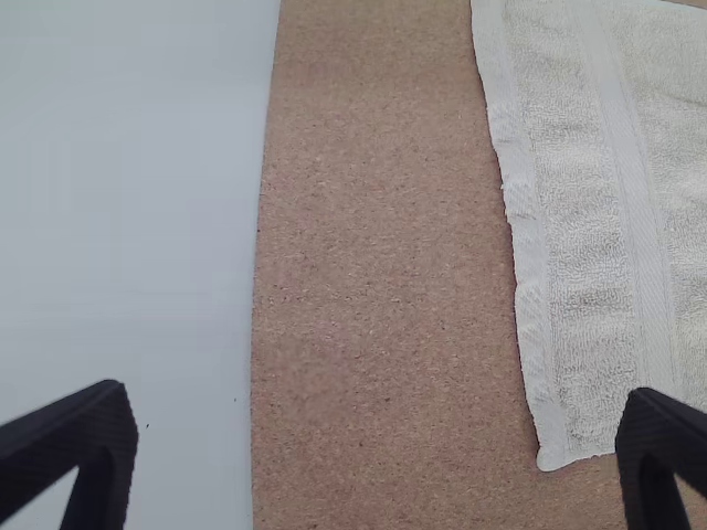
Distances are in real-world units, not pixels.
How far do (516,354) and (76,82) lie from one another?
28.0 centimetres

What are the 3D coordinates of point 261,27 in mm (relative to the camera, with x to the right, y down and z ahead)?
(-66, -137, 305)

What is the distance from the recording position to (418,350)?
0.266 metres

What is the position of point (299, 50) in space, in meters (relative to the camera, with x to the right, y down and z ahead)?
(-0.043, -0.119, 0.301)

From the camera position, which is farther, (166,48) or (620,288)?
(166,48)

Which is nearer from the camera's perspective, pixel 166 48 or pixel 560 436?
pixel 560 436

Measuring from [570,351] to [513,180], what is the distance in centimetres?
8.7

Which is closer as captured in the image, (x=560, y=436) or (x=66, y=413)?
(x=66, y=413)

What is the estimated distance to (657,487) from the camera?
84 mm

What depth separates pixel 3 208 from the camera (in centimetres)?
27.4

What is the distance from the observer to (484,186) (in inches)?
11.26

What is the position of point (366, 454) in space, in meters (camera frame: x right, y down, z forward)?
(-0.006, 0.077, 0.254)

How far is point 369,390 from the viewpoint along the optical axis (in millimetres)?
260

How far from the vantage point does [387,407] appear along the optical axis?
25.9cm

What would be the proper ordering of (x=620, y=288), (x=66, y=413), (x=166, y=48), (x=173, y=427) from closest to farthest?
(x=66, y=413) → (x=173, y=427) → (x=620, y=288) → (x=166, y=48)

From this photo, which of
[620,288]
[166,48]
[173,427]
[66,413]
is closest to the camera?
[66,413]

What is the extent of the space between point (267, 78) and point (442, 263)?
131 mm

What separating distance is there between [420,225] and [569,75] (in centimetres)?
12.5

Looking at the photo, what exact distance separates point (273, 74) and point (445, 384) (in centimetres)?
17.7

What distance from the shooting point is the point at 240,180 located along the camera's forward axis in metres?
0.283

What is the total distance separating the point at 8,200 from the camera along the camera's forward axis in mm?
275

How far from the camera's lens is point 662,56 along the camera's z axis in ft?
1.030
